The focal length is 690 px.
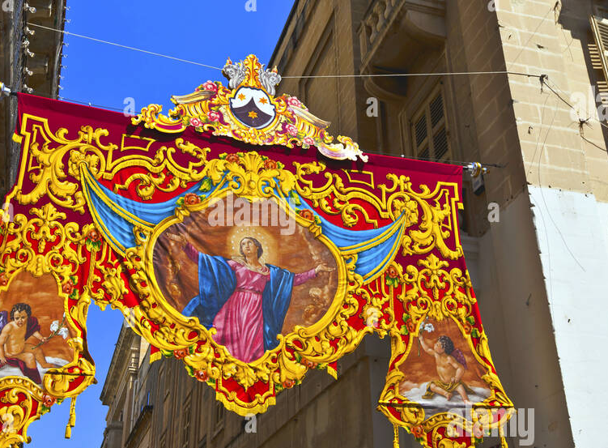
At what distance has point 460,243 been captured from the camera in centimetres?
791

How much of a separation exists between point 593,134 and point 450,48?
2556 mm

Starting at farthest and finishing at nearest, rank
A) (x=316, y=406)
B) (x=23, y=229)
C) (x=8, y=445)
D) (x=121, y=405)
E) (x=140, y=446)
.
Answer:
1. (x=121, y=405)
2. (x=140, y=446)
3. (x=316, y=406)
4. (x=23, y=229)
5. (x=8, y=445)

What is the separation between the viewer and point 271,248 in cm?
701

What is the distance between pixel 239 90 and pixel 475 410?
4228 millimetres

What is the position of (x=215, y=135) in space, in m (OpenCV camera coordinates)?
(-0.95, -0.94, 7.43)

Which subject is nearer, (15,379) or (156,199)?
(15,379)

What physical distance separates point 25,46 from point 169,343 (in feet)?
20.1

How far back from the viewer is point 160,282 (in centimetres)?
641

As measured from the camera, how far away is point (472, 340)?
23.5 feet

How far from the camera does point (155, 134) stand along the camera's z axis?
283 inches

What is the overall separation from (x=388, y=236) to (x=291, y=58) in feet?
35.9

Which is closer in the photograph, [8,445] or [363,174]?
[8,445]

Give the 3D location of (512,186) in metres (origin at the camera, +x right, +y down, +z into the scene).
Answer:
(2.39, -0.42, 8.28)

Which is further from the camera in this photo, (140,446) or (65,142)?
(140,446)

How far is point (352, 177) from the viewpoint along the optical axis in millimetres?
7780

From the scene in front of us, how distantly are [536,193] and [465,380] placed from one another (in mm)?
2377

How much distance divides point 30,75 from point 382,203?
8033 millimetres

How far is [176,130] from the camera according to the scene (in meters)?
7.28

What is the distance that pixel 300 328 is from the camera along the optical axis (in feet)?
21.8

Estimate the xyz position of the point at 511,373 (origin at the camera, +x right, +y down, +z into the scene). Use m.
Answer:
(2.23, 1.63, 7.66)

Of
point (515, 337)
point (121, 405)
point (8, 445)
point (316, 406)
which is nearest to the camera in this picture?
point (8, 445)

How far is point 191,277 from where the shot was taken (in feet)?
21.4
